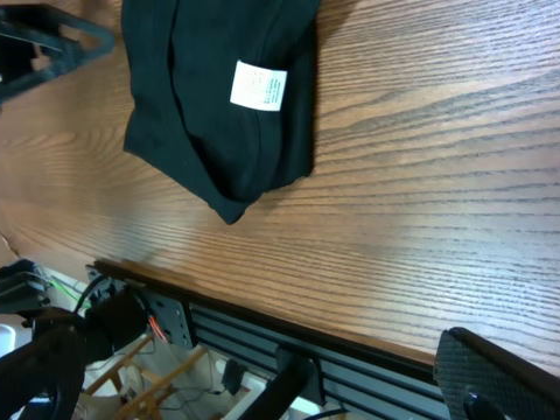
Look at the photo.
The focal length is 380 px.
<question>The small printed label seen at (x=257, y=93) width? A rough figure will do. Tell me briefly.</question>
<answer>Close to 0.03 m.</answer>
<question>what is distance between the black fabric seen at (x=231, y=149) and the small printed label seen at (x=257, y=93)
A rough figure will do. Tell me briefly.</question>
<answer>0.08 m or so.</answer>
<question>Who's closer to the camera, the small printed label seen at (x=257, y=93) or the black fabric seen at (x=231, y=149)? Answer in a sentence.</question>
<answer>The small printed label sits closer.</answer>
